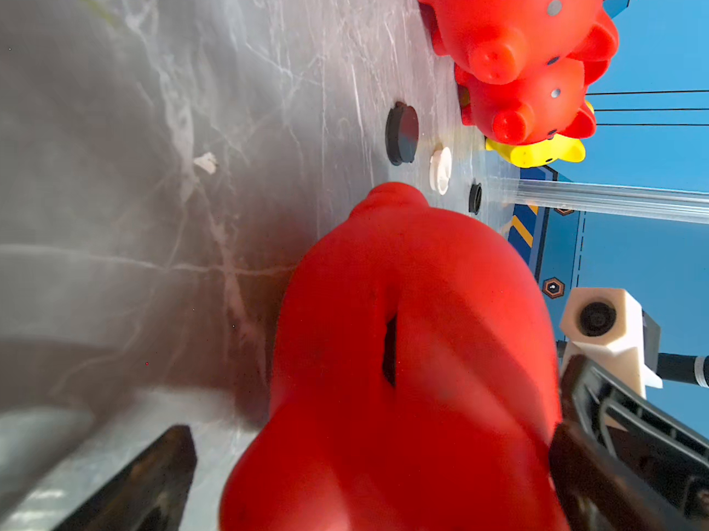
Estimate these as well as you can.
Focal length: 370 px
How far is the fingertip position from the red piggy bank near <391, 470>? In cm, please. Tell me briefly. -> About 0.9 centimeters from the red piggy bank near <391, 470>.
